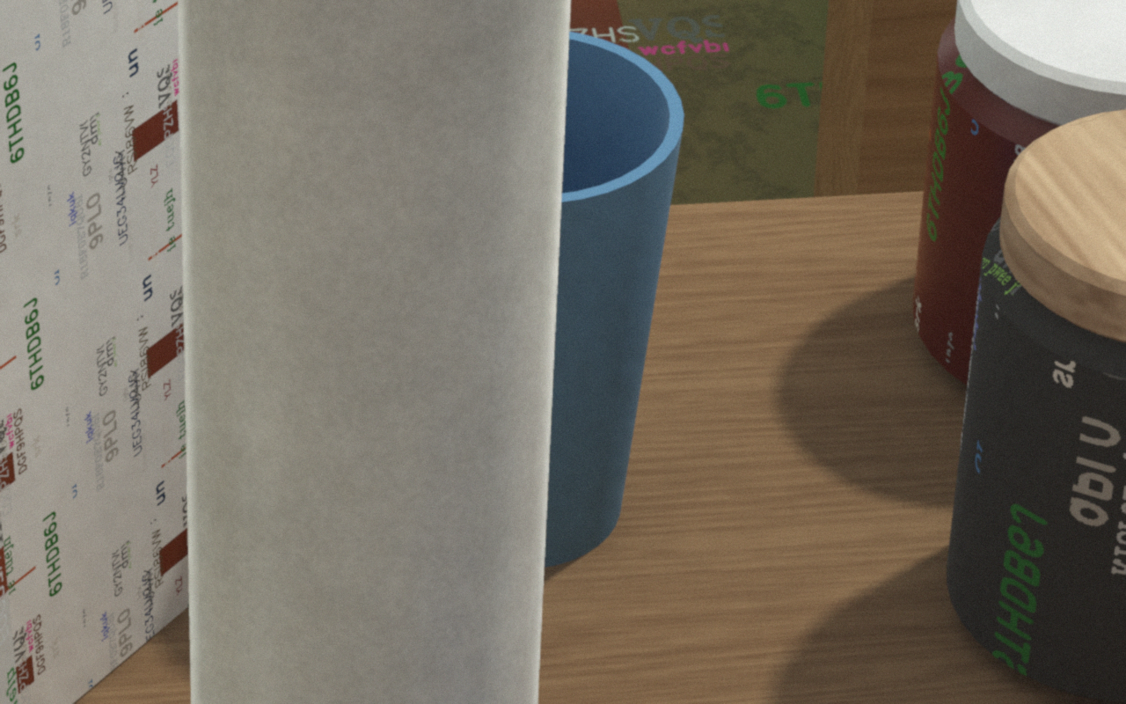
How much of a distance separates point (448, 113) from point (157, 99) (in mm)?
363

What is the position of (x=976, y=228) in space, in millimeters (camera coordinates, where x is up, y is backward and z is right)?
(29, -837, 97)

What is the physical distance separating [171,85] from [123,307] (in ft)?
0.159

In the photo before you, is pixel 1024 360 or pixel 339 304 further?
pixel 1024 360

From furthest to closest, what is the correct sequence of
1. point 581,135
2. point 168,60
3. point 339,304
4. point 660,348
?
point 660,348 → point 581,135 → point 168,60 → point 339,304

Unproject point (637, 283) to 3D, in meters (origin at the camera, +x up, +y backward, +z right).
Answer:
(0.015, -0.773, 0.016)

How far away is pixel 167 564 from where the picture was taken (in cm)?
78.9

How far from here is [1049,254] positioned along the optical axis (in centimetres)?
72.6

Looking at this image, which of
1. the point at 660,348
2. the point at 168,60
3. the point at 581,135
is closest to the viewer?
the point at 168,60

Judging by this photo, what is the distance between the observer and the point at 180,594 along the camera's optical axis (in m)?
0.798

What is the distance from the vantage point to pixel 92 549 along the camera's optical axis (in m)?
0.761

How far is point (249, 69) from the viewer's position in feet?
1.190

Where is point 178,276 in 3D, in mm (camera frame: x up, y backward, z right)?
(16, -749, -81)

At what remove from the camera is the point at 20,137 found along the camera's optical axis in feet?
2.248

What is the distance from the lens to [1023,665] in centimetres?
78.2

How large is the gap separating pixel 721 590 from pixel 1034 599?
3.08 inches

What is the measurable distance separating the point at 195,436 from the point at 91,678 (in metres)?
0.392

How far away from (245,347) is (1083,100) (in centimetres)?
45.2

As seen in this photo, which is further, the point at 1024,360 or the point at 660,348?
the point at 660,348

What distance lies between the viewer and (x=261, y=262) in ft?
1.228

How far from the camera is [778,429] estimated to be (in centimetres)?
85.9

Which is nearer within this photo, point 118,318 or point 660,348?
point 118,318

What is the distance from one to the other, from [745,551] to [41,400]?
0.595ft
